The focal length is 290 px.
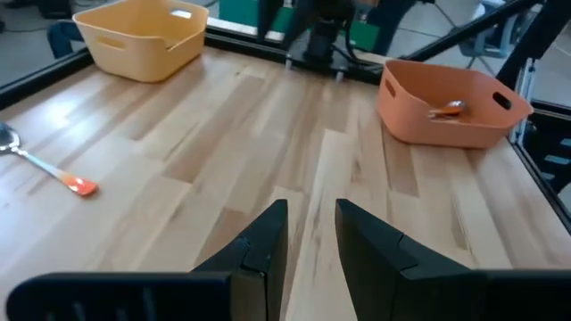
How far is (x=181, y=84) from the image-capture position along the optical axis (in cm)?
48.1

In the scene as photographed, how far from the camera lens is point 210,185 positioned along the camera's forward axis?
0.323 metres

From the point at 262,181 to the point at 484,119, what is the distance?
1.334 ft

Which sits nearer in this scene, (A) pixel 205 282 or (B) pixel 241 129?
(A) pixel 205 282

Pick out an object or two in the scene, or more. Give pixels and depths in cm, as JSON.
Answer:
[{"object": "orange-handled spoon", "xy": [46, 167], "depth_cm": 30.7}]

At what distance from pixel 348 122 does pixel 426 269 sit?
1.383 feet

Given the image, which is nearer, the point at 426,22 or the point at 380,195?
the point at 380,195

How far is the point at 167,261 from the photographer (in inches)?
9.88

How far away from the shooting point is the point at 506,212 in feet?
1.178

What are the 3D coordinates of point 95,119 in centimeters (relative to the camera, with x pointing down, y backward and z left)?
(-5.8, -38.1, 25.5)

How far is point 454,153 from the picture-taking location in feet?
1.444

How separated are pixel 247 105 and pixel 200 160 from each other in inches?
5.82

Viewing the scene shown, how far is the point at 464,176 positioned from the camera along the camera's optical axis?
15.81 inches

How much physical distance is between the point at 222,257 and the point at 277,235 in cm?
1.6

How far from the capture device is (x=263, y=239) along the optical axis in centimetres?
7.2

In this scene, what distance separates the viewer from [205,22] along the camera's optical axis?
1.776 ft

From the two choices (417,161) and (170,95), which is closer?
(417,161)

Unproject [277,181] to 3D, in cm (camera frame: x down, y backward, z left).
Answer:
(2.2, -34.4, 1.1)
